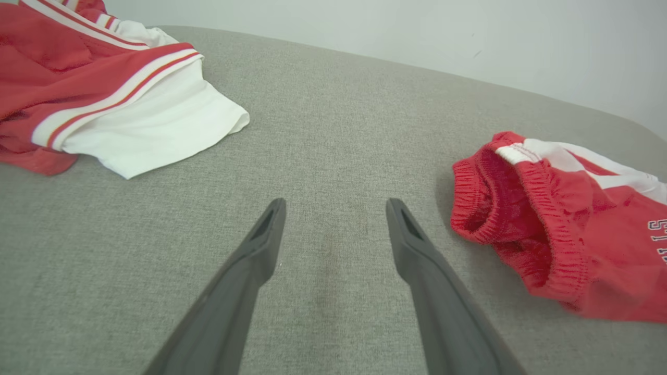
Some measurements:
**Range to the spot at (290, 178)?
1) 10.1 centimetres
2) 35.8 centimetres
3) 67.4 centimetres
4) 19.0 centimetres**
4) 19.0 centimetres

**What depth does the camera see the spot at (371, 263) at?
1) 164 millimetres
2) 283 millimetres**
1) 164 millimetres

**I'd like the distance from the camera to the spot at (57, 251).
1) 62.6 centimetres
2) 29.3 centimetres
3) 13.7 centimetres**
3) 13.7 centimetres

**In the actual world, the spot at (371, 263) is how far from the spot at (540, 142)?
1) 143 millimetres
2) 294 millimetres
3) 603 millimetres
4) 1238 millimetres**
1) 143 millimetres

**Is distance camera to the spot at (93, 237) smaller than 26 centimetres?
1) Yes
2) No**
1) Yes

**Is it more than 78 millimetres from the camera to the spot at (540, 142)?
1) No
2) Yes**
2) Yes

